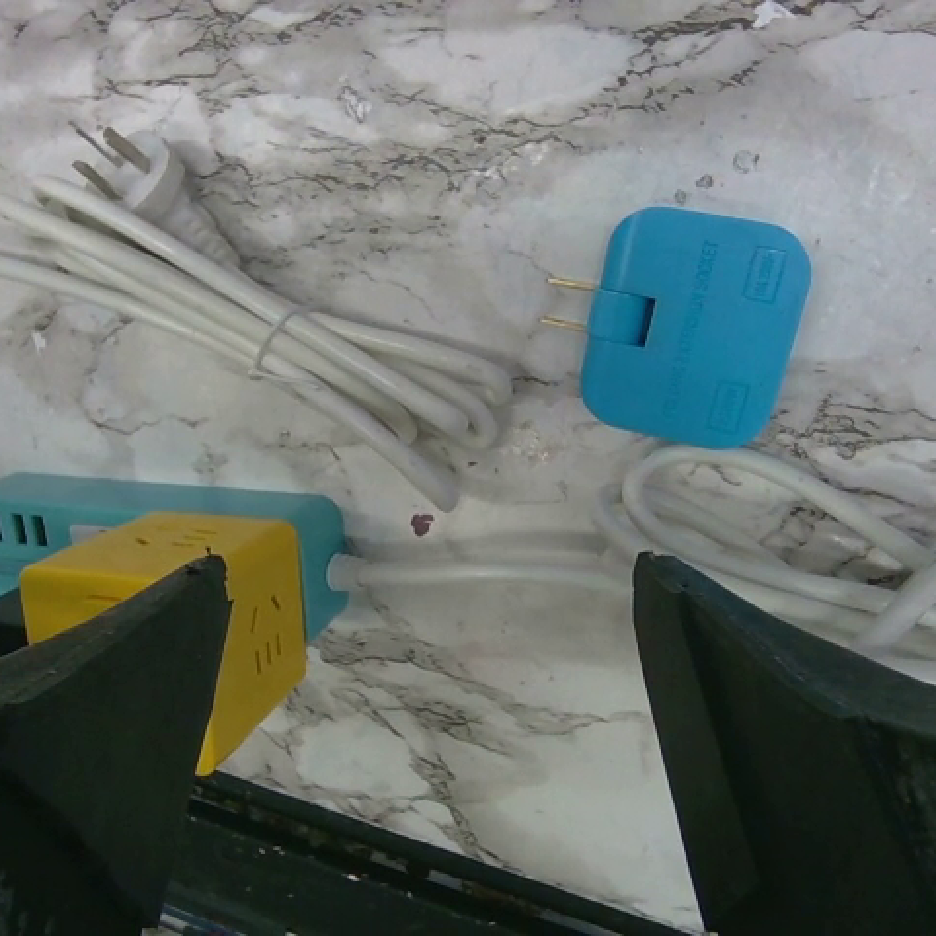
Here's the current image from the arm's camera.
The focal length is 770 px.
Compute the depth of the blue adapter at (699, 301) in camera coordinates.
Around 21.5 centimeters.
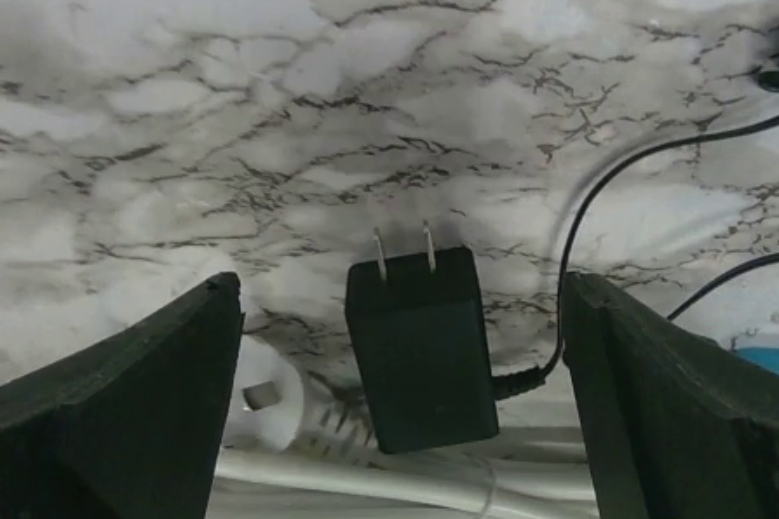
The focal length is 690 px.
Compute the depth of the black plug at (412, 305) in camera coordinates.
Around 17.2 centimeters.
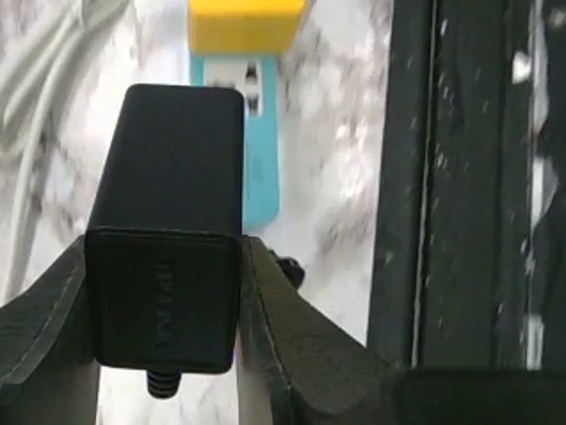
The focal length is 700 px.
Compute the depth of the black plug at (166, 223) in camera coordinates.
Around 11.8 centimeters.
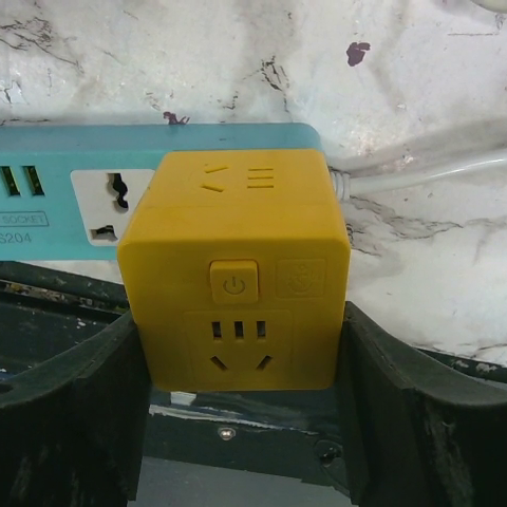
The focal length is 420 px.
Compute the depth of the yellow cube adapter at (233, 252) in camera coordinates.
Around 10.3 centimeters.
